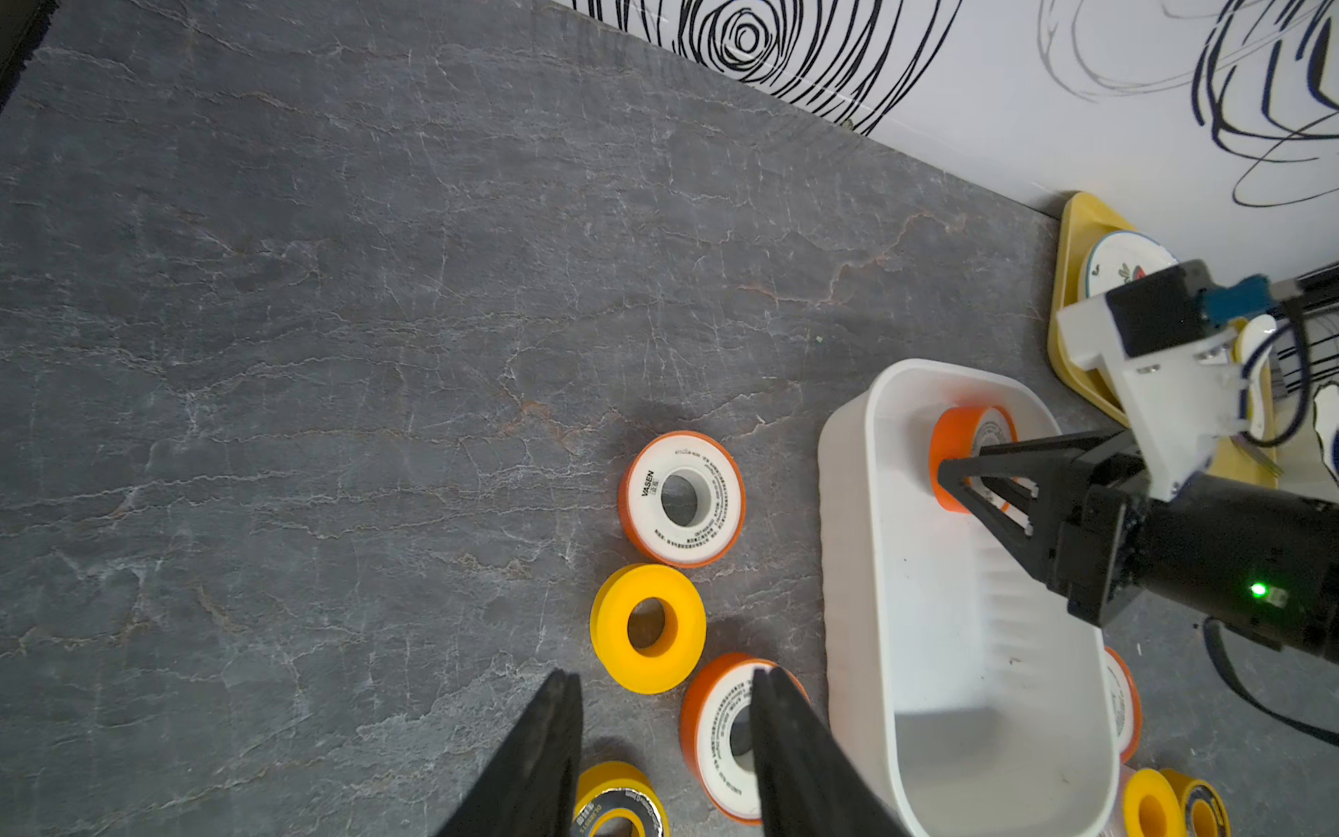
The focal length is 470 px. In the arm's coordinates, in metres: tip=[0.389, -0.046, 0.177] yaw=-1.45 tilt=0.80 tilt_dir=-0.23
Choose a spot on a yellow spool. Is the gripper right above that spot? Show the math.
Yellow spool: at (616, 794)
Where the gripper would land: (560, 611)
Error right in the picture ≈ 0.028 m
Error up in the picture ≈ -0.077 m
Picture right, in the arm's axes = (cos(yaw), sin(yaw)) = (cos(-1.45), sin(-1.45)) = (0.121, -0.993)
Picture up, in the arm's axes = (-sin(yaw), cos(yaw)) = (0.993, 0.121)
Move = error right * picture right + error up * picture up = 0.028 * (0.121, -0.993) + (-0.077) * (0.993, 0.121) = (-0.073, -0.037) m
New position = tip + move = (0.389, -0.046) + (-0.073, -0.037) = (0.316, -0.083) m
Length of the move = sqrt((-0.073)^2 + (-0.037)^2) = 0.082 m
Lined up (within 0.02 m)? 0.082 >= 0.02, so no
